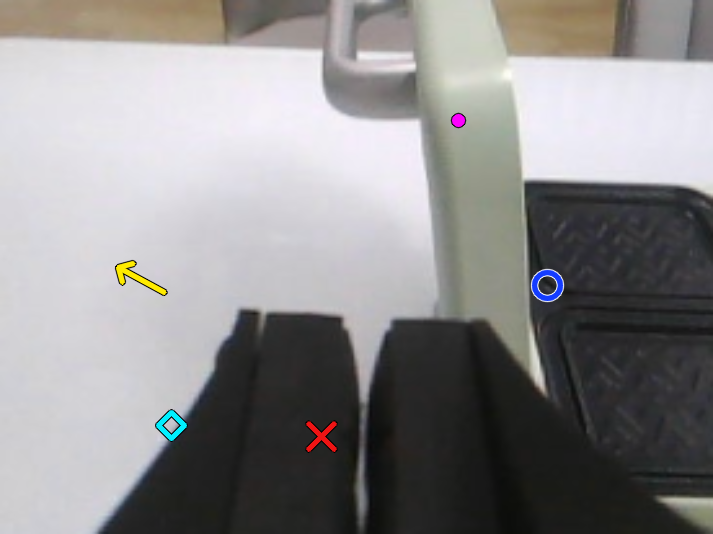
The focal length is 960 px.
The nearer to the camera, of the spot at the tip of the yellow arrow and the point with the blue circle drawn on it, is the point with the blue circle drawn on it.
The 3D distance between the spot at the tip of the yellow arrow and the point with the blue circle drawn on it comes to 10.7 inches.
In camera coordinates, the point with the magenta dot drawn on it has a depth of 12.3 inches.
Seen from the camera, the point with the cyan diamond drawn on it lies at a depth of 20.3 inches.
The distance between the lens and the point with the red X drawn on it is 3.6 inches.
